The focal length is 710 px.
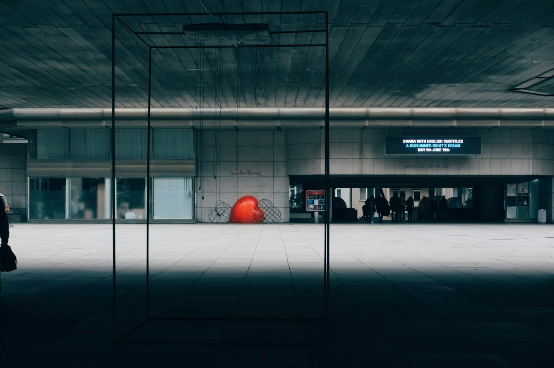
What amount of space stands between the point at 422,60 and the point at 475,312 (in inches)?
232

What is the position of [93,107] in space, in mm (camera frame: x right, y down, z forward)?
(-5761, -2407, 22079)

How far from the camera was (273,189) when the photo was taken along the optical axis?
3740cm

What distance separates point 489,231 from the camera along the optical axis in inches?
1212

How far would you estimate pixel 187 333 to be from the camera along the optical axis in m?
7.36

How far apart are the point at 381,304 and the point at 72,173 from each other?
28.5 meters

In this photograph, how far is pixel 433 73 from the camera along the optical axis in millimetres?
14951

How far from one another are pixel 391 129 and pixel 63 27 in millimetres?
27439

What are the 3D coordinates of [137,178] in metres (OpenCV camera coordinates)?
(-7.27, -0.26, 36.50)

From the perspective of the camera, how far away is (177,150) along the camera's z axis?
118 feet

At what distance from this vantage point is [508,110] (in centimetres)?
2660

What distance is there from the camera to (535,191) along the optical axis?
4029 cm

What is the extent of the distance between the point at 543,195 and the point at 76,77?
1213 inches

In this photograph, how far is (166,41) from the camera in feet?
38.7

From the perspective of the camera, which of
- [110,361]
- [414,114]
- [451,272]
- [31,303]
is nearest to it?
[110,361]

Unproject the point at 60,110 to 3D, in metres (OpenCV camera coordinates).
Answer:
(-8.13, -2.74, 26.25)

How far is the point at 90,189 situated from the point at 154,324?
29.6 meters

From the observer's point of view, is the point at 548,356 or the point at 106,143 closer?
the point at 548,356

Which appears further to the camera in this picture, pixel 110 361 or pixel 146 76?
pixel 146 76

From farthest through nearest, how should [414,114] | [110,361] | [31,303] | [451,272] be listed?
[414,114], [451,272], [31,303], [110,361]

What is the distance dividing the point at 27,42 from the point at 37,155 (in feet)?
84.6

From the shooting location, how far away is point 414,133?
3659cm

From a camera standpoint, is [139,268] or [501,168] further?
[501,168]
